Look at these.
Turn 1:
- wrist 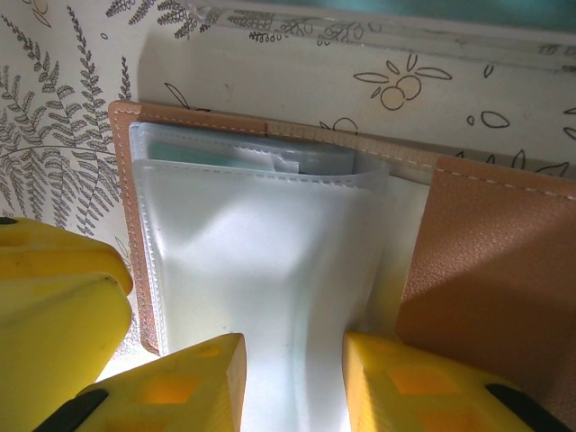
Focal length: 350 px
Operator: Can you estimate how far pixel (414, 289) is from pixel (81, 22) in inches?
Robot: 5
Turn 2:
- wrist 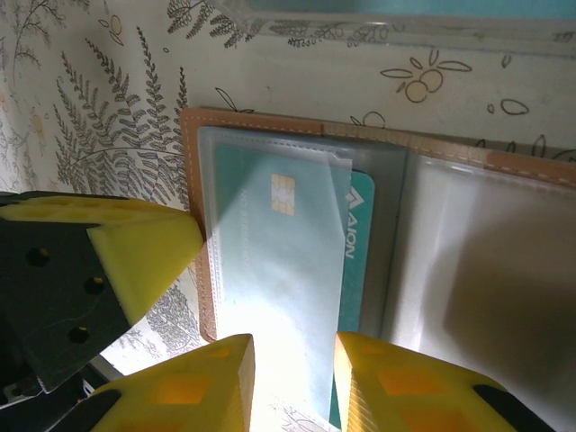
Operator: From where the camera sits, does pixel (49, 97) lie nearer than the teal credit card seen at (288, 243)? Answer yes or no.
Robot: No
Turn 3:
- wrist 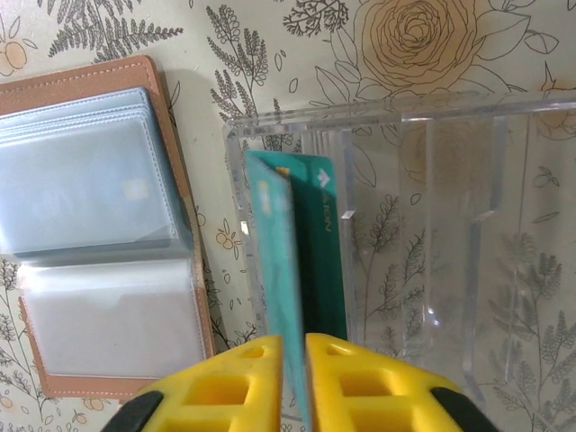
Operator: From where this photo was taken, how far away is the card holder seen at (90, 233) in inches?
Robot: 6
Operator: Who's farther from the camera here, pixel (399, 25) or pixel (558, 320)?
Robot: pixel (558, 320)
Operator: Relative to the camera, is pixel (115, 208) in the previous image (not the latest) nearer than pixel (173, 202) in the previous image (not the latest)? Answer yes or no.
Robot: Yes
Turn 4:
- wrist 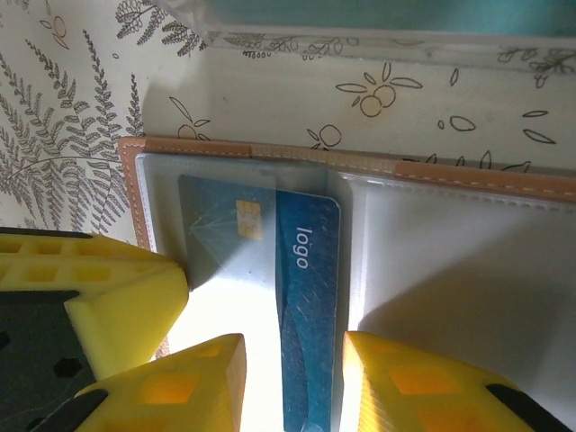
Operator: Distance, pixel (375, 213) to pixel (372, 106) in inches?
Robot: 1
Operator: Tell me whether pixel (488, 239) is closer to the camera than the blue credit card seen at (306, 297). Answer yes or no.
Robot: Yes
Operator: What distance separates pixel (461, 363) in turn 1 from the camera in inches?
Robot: 3
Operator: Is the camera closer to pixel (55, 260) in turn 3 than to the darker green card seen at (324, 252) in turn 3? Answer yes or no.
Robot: No
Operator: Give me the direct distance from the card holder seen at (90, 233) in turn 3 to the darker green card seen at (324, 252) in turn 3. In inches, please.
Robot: 4
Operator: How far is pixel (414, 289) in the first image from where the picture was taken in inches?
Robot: 3
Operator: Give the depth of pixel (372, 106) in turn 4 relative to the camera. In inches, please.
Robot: 3
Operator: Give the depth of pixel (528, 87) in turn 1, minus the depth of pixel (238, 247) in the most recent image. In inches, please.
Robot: -2
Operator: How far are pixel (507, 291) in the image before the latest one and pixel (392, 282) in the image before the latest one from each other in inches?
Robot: 2
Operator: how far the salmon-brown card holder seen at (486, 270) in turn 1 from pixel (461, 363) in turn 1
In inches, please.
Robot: 1
